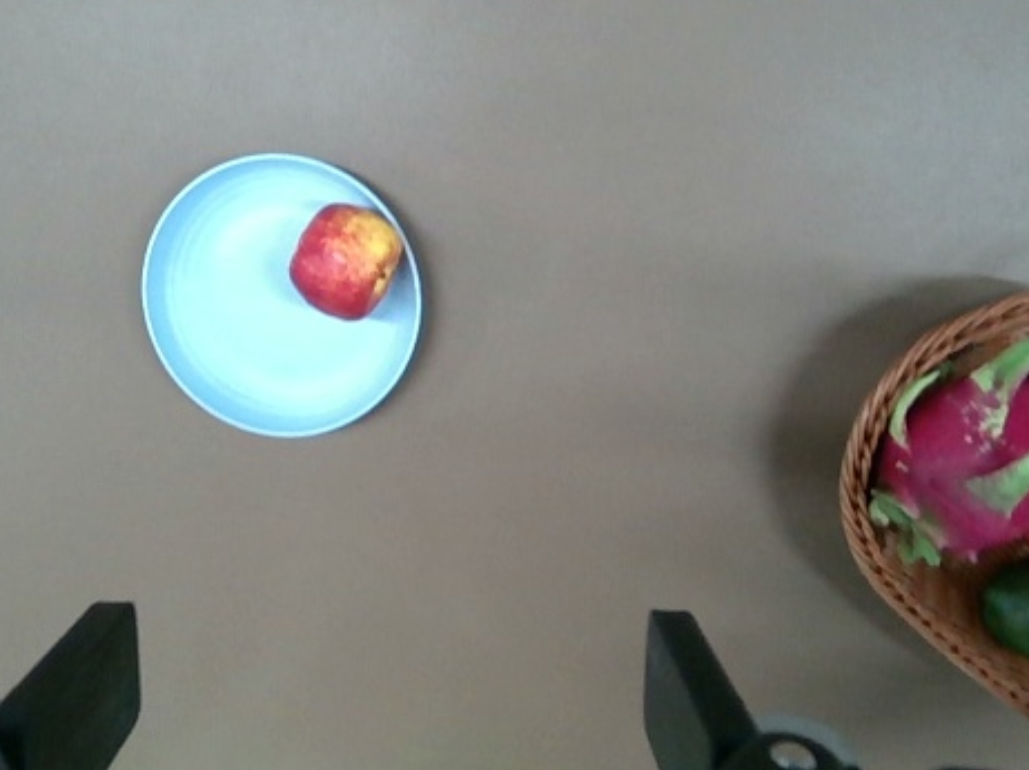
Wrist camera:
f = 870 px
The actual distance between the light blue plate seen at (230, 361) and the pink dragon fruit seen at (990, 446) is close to 19 inches.
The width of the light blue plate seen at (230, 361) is 8 inches.
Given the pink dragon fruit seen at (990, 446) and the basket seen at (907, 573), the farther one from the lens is the basket.
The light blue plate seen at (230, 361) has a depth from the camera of 25 inches.
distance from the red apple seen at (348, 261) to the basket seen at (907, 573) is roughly 16 inches
